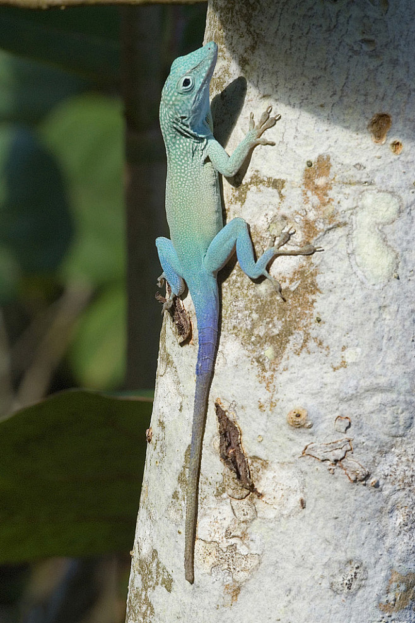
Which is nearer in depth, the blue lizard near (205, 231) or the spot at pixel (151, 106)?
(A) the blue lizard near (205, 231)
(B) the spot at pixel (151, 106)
A
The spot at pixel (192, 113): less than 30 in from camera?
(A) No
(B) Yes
B
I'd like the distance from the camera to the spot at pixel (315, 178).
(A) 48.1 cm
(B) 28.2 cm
B
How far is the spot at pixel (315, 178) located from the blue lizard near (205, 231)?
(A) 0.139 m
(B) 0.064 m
B
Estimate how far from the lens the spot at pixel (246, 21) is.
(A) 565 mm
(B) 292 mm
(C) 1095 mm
B
